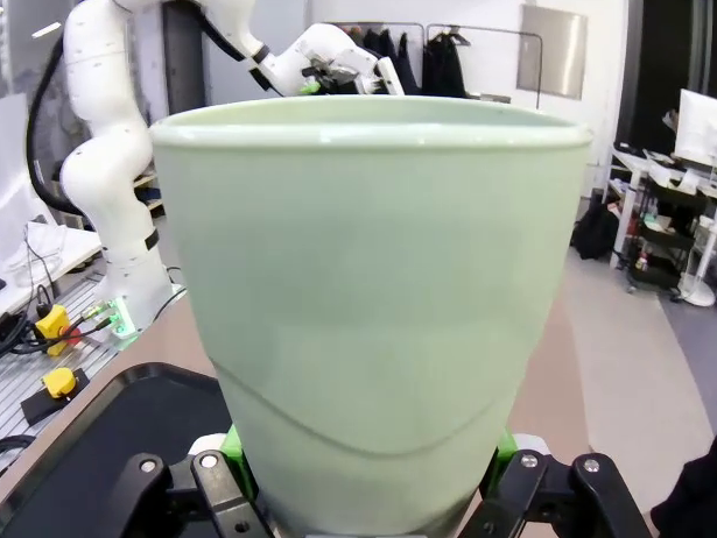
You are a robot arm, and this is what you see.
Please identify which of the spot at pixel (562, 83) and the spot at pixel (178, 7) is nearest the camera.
The spot at pixel (562, 83).
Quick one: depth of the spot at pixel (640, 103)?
307 cm.
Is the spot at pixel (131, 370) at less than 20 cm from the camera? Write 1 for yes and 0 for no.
0
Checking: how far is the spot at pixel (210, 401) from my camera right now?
44 cm.
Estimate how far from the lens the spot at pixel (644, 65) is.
290 cm.
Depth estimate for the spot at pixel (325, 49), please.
72 cm.
